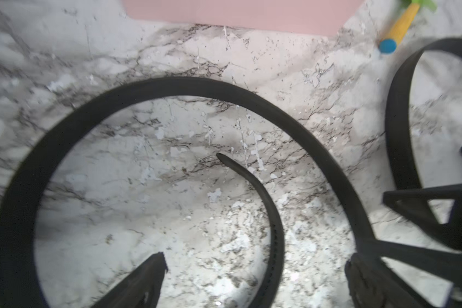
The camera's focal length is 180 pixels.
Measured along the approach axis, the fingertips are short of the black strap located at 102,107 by 118 mm.
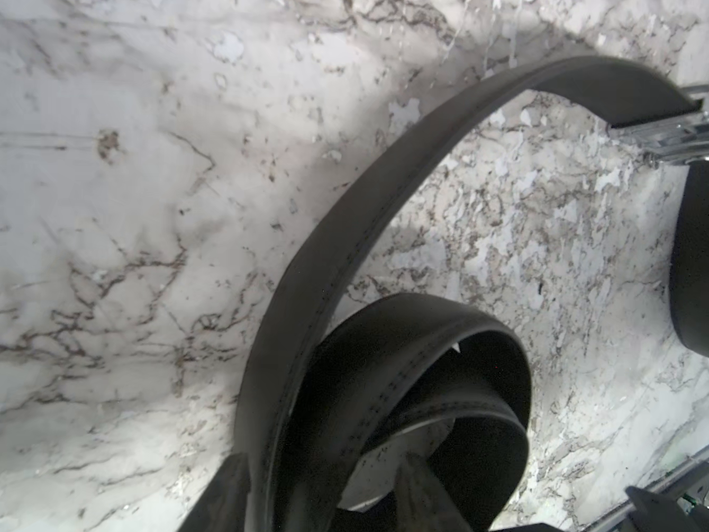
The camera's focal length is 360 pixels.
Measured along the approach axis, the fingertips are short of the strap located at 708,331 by 162 mm.
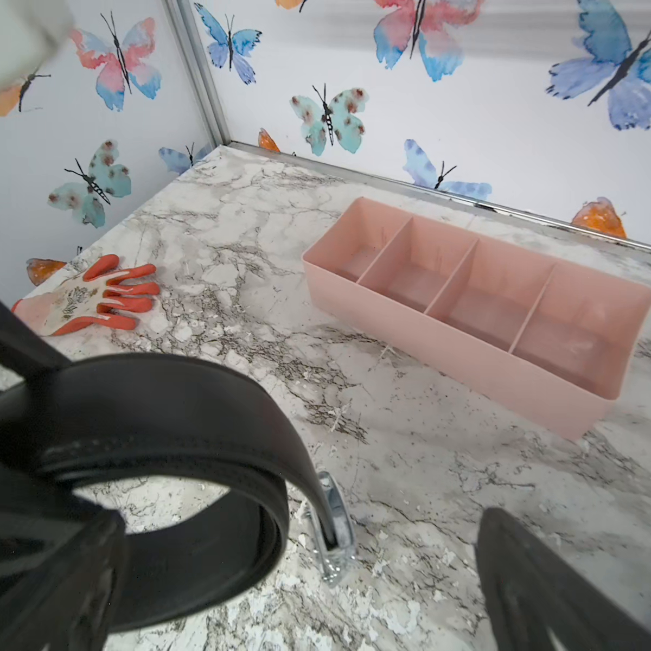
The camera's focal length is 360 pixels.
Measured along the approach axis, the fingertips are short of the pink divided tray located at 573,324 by 261 mm.
